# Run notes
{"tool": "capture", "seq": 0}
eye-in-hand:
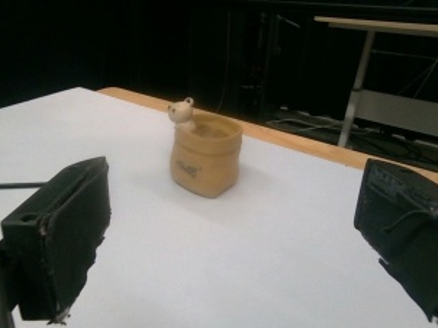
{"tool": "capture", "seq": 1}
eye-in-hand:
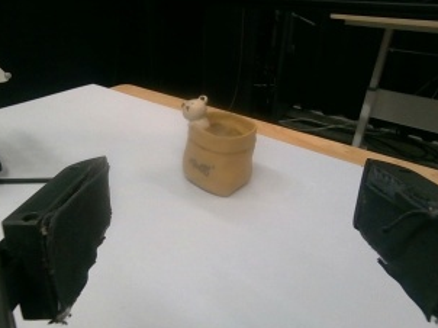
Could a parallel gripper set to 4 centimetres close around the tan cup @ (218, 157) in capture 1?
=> Nope
